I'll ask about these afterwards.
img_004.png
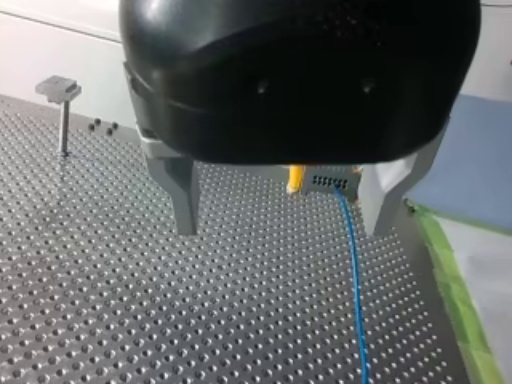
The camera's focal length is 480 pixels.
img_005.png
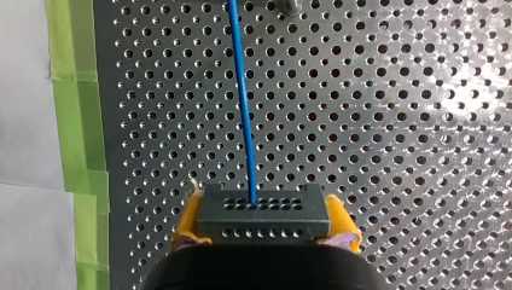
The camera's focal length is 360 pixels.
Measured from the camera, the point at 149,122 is 36.9 centimetres away.
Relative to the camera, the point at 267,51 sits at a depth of 34.2 centimetres.
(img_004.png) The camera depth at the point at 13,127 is 73.6 centimetres.
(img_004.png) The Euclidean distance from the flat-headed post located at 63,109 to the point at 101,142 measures 11.3 centimetres.
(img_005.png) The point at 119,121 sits 37.3 centimetres from the camera.
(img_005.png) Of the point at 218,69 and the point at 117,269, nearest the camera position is the point at 218,69.
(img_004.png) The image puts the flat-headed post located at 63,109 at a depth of 66.3 centimetres.
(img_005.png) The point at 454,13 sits 31.3 centimetres from the camera.
